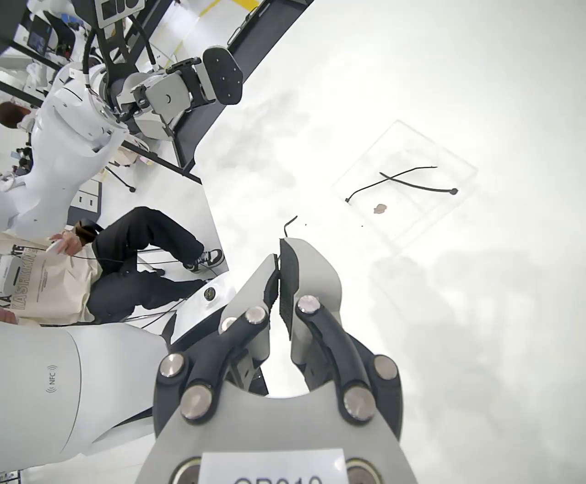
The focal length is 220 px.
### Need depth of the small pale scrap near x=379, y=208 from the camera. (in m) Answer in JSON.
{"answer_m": 0.251}

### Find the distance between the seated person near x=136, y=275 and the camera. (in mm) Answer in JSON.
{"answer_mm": 802}

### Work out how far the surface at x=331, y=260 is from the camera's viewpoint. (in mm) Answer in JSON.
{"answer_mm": 272}

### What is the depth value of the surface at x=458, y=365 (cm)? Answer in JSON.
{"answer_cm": 18.2}

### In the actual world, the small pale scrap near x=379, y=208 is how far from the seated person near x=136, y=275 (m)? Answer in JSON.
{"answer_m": 0.878}

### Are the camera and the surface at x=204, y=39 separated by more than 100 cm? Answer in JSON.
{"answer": true}

